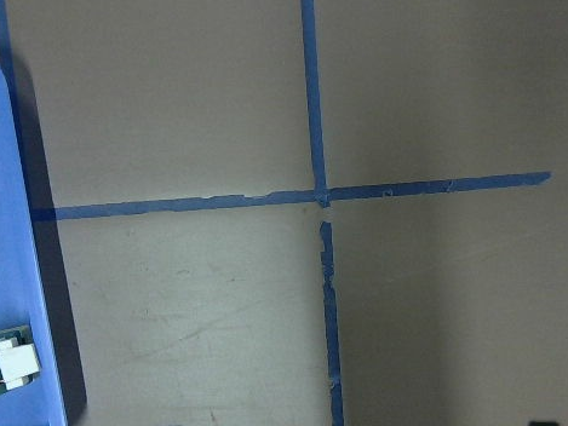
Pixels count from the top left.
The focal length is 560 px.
What distance separates the point at (x=237, y=218) from the camera, in m?
Roughly 0.449 m
Distance of the point at (x=10, y=79) from camera < 0.2 m?
No
What's the z-distance of the point at (x=102, y=46) from the camera, in m?
Roughly 0.442 m
